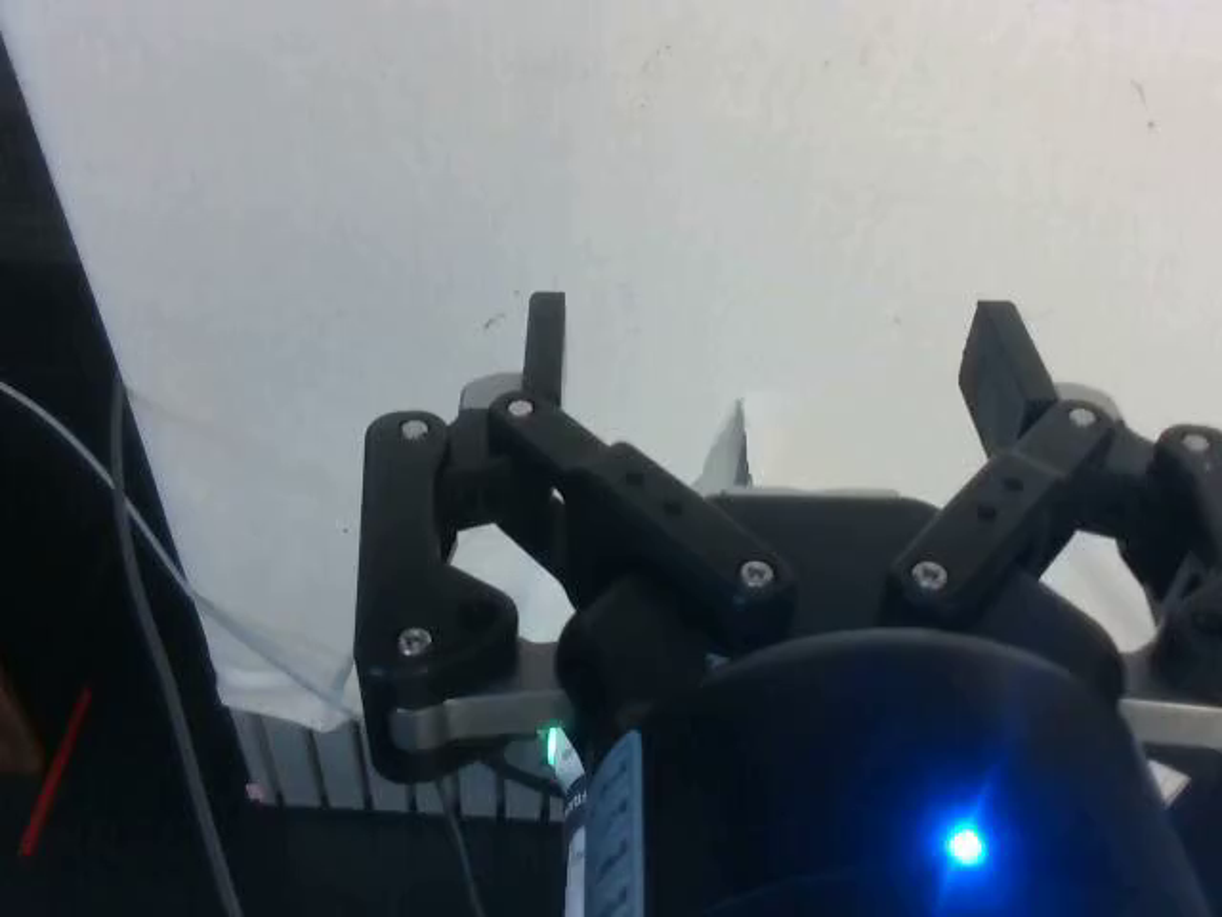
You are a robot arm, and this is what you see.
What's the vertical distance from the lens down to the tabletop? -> About 52.5cm
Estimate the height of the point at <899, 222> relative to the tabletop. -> About 0.0cm
